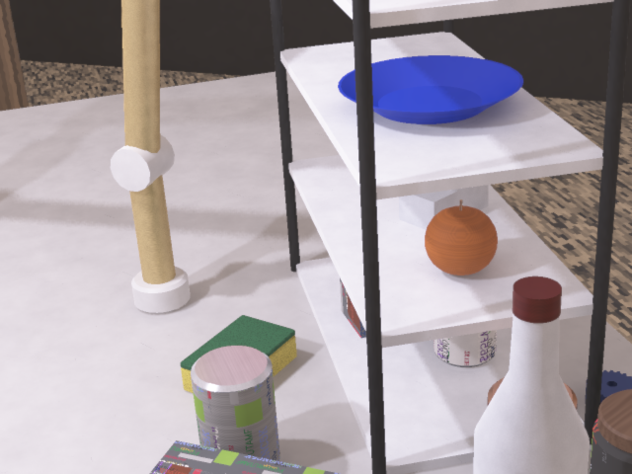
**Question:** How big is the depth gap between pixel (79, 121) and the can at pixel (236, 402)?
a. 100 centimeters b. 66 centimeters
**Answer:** a

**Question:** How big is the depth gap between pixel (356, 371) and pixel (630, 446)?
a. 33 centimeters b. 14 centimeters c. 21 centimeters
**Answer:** a

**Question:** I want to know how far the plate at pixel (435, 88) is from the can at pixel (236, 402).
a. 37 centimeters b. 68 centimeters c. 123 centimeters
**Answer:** a

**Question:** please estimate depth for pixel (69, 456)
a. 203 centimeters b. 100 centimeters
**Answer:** b

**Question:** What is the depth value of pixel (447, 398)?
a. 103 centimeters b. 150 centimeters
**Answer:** a

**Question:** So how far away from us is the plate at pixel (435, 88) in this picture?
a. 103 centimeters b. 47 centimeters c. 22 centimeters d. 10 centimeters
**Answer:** a

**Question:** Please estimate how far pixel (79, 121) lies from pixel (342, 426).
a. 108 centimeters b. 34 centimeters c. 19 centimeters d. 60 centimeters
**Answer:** a

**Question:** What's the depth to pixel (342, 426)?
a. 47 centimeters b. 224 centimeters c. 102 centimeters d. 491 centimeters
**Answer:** c

